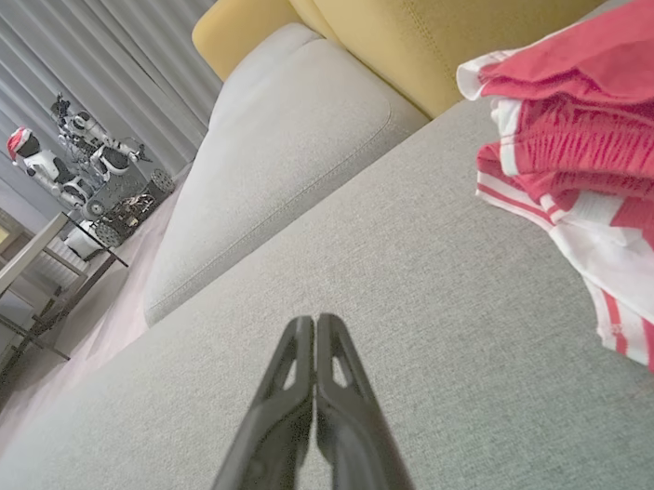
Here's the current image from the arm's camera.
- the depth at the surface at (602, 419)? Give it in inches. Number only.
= 6.6
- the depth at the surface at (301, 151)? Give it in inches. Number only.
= 28.3
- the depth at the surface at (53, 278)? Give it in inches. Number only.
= 131.1
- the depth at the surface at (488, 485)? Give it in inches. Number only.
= 6.8
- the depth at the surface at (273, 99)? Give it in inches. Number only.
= 43.3
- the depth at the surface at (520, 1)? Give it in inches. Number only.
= 20.8
